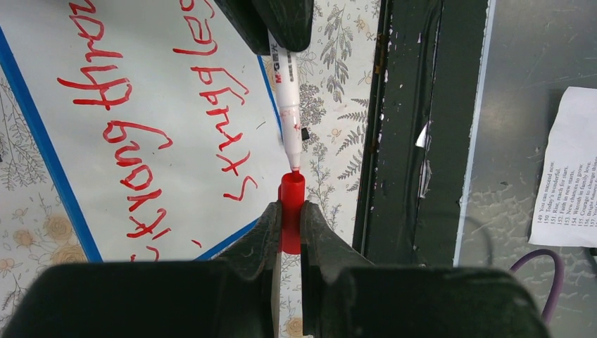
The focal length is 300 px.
The camera sees the surface at (298, 286) at a depth of 38.5 centimetres.
The Euclidean distance from the surface at (543, 262) to the surface at (320, 254) measures 48.6 centimetres.
The z-distance from the camera to the surface at (320, 254) is 8.2 centimetres.
Measured in 3D, the distance from the surface at (310, 165) to the surface at (539, 125) is 30.6 centimetres.
The surface at (310, 165) appears at a camera distance of 36.6 centimetres.
From the lens, the surface at (539, 125) is about 39.1 centimetres away.
